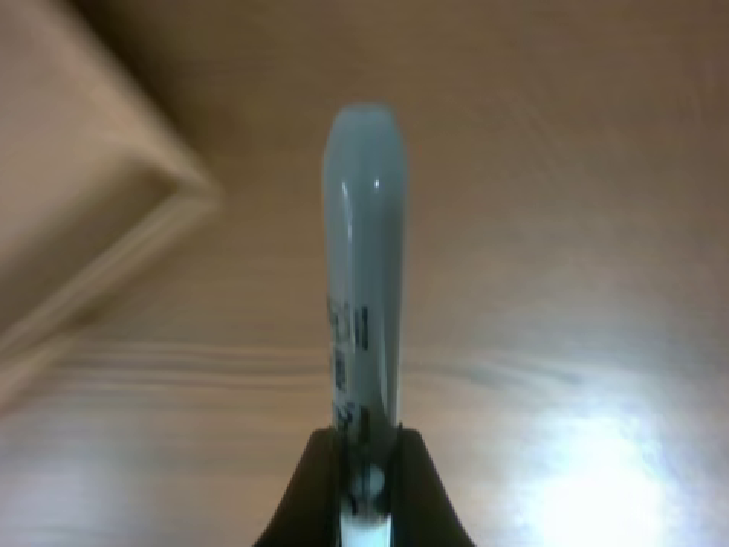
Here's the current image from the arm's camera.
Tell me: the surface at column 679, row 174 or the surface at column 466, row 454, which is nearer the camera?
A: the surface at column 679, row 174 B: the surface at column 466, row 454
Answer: A
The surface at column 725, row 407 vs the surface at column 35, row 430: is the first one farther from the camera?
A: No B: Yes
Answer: A
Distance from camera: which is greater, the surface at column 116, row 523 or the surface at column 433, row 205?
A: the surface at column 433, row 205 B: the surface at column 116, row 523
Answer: B
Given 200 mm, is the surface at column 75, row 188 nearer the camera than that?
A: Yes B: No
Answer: B
